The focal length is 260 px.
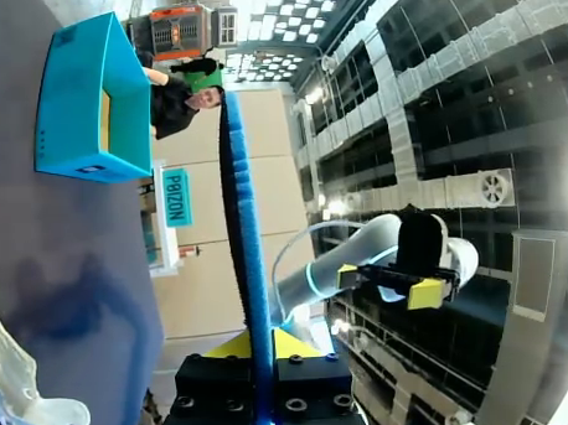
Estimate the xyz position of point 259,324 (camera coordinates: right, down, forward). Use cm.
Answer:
(-0.7, 3.5, 7.7)

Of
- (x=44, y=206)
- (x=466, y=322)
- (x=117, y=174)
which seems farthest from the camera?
(x=466, y=322)

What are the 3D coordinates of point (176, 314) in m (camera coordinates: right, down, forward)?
(-0.926, 0.878, 2.018)

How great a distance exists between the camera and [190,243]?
7.292 ft

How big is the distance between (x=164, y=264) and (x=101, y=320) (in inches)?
50.47

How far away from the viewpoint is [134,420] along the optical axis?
434 mm

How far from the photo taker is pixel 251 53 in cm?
601.7

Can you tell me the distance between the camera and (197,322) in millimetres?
2044

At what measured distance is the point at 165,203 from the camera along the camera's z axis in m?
1.701

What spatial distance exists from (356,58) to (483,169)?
3.719 metres

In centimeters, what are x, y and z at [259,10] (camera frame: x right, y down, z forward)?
(-44.9, -460.1, 462.2)

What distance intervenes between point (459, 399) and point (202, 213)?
5.320m

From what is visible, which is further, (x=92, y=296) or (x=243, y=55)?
(x=243, y=55)

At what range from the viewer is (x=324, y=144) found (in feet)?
21.937

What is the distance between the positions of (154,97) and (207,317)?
187.9cm

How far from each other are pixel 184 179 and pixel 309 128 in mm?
6064

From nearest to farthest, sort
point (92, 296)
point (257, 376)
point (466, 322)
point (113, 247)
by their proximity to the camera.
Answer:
point (257, 376) → point (92, 296) → point (113, 247) → point (466, 322)

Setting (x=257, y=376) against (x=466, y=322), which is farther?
(x=466, y=322)

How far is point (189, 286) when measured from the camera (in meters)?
2.103

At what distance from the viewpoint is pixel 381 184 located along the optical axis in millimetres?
5194

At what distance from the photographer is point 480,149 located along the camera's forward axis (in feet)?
10.083

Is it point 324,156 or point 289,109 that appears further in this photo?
point 289,109

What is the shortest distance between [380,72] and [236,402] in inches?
217.67
